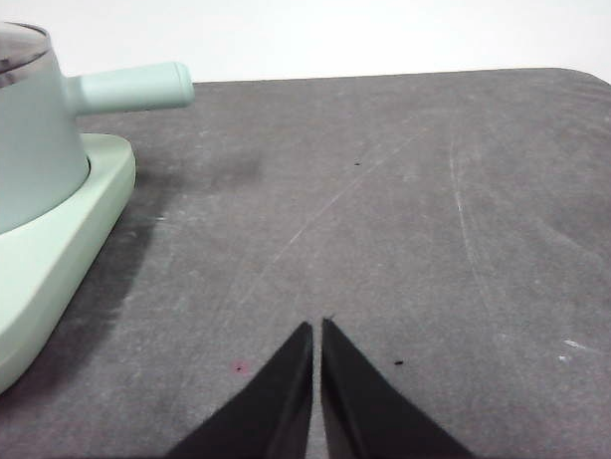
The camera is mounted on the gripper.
Query: How far off is the spot at pixel (129, 303) from whoever took this picture, in mm? A rough figure will do.
Result: 298 millimetres
Query: Estimate the distance between the camera and the spot at pixel (44, 416). I need it in mm. A rough figure will do.
Result: 233 millimetres
Query: What distance separates the spot at pixel (44, 416) from the spot at pixel (21, 343), in mm? A rough figure will do.
Result: 43 millimetres
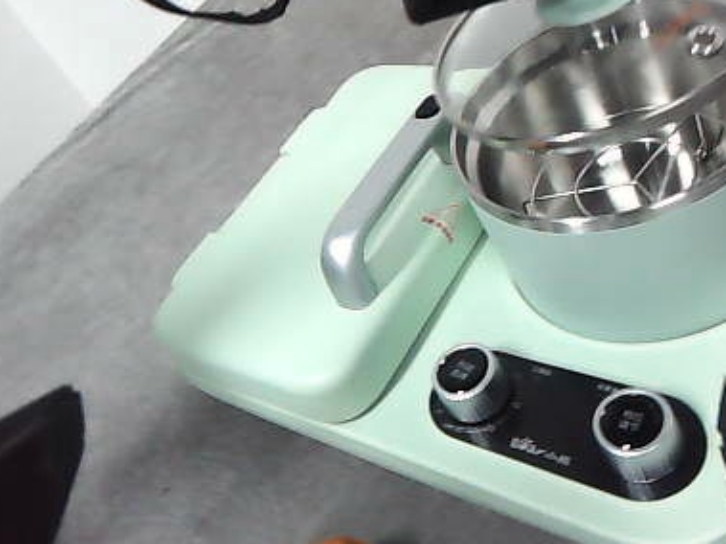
Query: How far off is the spot at pixel (50, 167) from whoever took this picture, in mm? A rough figure will do.
Result: 954 millimetres
Query: Estimate the distance between the camera and the spot at pixel (431, 349). I need it in mm. A rough figure will do.
Result: 457 millimetres
Query: What distance separates the spot at pixel (535, 477) from the spot at pixel (29, 397), in mm? A rough figure will do.
Result: 448 millimetres
